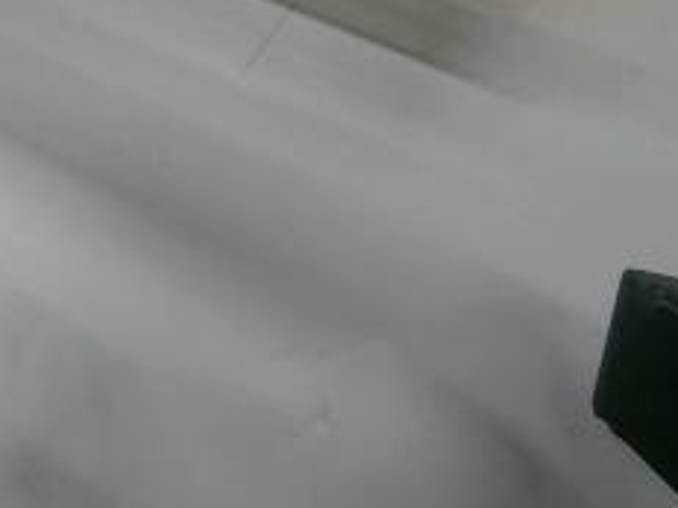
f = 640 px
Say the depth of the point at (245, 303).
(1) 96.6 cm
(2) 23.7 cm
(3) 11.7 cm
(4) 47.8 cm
(3) 11.7 cm
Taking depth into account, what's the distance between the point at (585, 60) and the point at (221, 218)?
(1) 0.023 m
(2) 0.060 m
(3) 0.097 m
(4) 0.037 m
(3) 0.097 m
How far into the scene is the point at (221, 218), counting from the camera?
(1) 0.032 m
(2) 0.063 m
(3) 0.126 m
(3) 0.126 m
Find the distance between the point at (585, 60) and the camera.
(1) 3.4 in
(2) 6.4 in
(2) 6.4 in
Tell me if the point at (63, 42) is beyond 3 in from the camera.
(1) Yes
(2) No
(1) Yes
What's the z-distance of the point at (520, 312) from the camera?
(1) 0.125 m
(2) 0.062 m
(1) 0.125 m
